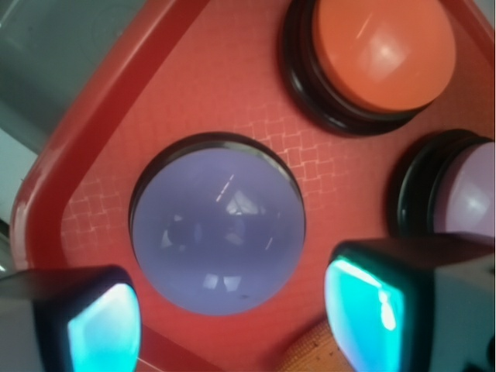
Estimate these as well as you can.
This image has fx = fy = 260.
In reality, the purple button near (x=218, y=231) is 7.0 centimetres wide.
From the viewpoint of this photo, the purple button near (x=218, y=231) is 10.0 centimetres away.
